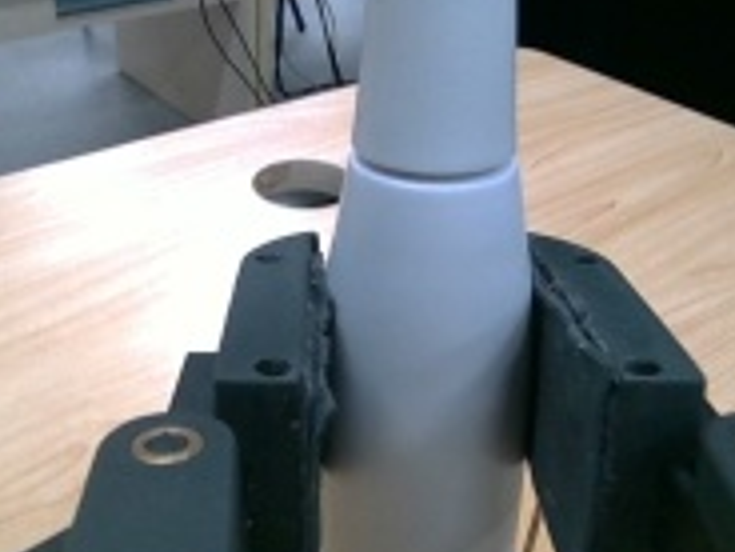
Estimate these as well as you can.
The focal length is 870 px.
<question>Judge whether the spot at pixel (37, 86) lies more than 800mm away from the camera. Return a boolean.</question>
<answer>true</answer>
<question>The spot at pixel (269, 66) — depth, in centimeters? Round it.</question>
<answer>Approximately 158cm.</answer>
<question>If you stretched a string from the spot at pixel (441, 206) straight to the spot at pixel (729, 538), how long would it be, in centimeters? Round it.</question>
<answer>My estimate is 4cm.</answer>
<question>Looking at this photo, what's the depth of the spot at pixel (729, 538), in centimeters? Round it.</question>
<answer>Looks like 7cm.</answer>
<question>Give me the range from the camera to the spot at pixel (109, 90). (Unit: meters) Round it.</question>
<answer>Approximately 1.86m.</answer>
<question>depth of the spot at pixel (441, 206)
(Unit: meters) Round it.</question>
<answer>Around 0.09m.</answer>
